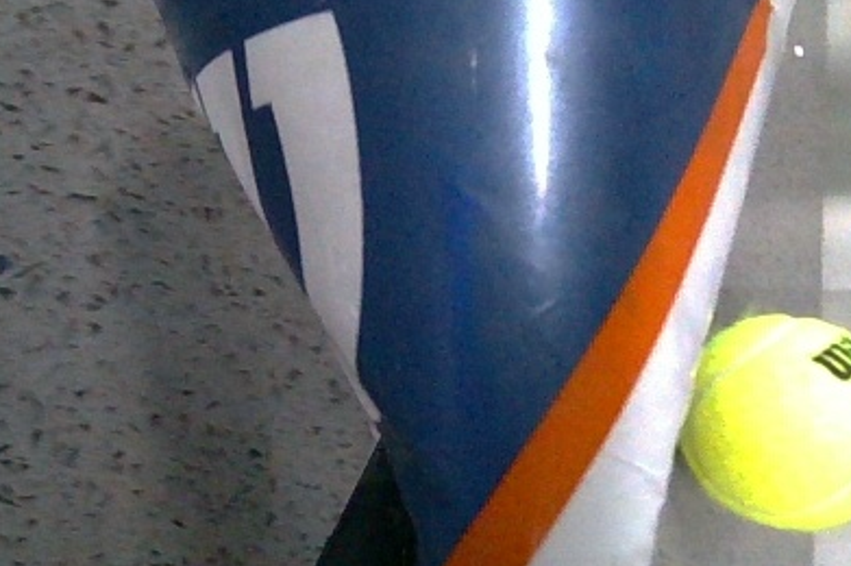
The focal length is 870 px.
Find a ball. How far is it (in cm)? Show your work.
Location: (793, 440)
Edge pixels: (775, 527), (821, 321)
Apparent size = sqrt((821 - 775)^2 + (527 - 321)^2) = 211 px
True size: about 6.6 cm
Distance from the camera = focal length * true size / apparent size = 870 * 6.6 / 211 = 27.2 cm
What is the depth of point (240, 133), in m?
0.07
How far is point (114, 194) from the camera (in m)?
0.13
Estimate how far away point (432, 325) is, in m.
0.06
